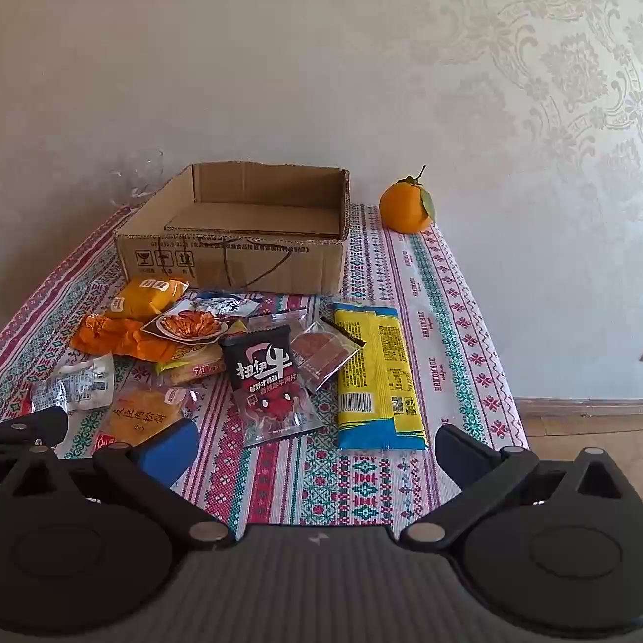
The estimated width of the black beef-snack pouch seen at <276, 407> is 4.9cm.
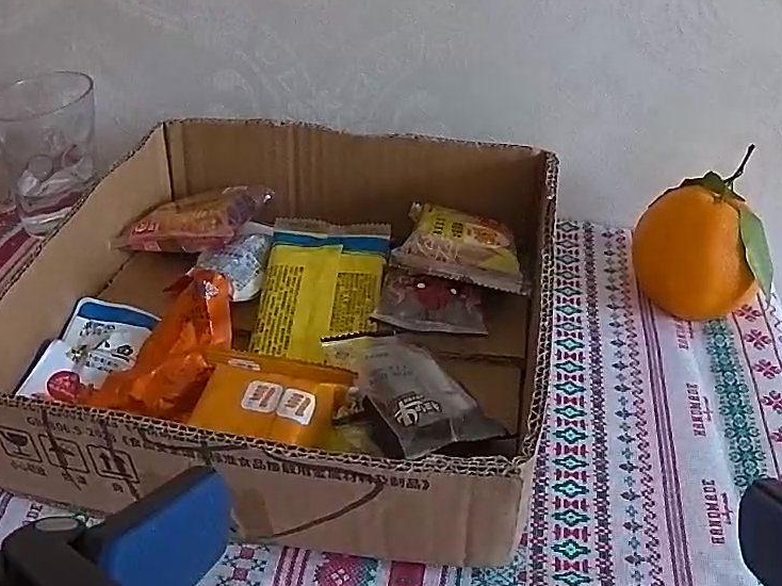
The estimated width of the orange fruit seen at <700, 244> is 8.1cm.
